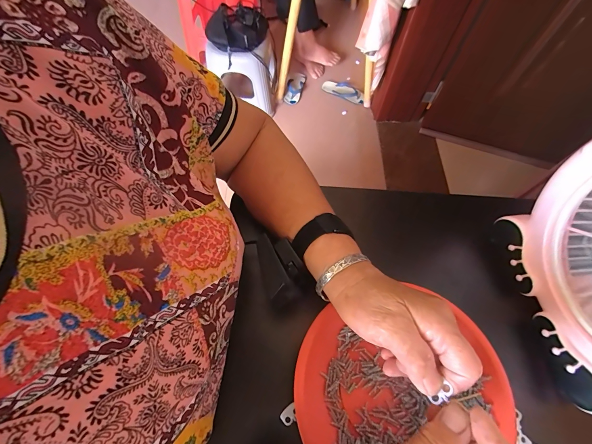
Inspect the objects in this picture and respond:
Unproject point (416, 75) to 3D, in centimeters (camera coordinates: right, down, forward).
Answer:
(58.3, -71.1, 140.2)

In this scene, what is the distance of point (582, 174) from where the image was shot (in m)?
0.27

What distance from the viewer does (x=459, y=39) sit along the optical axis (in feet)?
3.87

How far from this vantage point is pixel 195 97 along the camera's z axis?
9.78 inches

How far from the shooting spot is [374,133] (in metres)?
1.47

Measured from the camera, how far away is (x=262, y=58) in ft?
4.09

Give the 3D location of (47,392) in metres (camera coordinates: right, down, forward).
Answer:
(-0.127, 0.087, 0.148)

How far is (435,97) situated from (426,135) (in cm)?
17.5

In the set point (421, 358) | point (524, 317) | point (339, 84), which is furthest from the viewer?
point (339, 84)

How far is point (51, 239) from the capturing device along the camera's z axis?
0.15 m

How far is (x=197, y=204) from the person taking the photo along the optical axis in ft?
0.79

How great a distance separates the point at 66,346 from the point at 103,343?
0.02 m

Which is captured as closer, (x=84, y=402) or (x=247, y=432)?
(x=84, y=402)

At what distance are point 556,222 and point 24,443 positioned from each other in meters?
0.43

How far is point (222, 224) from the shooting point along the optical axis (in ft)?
0.82

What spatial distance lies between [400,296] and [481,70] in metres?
1.41

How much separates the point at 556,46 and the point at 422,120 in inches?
22.13

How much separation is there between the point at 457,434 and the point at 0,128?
0.30 metres

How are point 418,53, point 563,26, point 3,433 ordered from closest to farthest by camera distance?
point 3,433
point 563,26
point 418,53

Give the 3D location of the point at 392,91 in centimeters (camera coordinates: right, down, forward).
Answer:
(50.4, -68.3, 151.9)

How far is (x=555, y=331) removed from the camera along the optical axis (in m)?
0.29

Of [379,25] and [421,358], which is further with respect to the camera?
[379,25]

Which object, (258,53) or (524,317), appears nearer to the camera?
(524,317)
